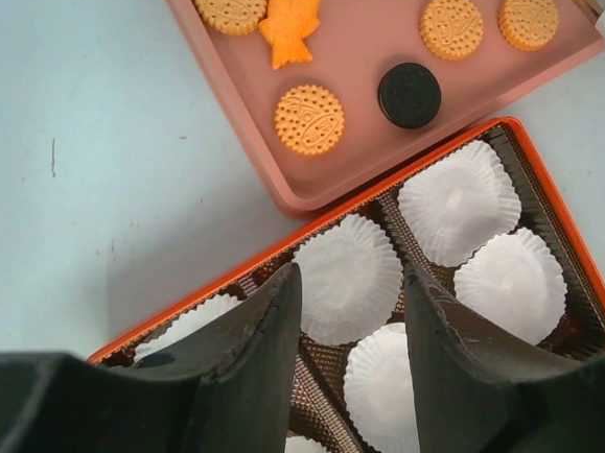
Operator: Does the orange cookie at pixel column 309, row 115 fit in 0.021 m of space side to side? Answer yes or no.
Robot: no
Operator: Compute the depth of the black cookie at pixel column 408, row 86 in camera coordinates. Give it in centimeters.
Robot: 32.0 cm
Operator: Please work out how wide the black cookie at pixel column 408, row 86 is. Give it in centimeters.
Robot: 4.6 cm
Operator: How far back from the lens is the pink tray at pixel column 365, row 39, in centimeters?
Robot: 32.5 cm
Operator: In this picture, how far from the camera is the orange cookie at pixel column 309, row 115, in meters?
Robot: 0.304 m
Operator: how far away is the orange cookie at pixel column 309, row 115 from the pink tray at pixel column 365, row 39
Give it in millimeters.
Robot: 74 mm
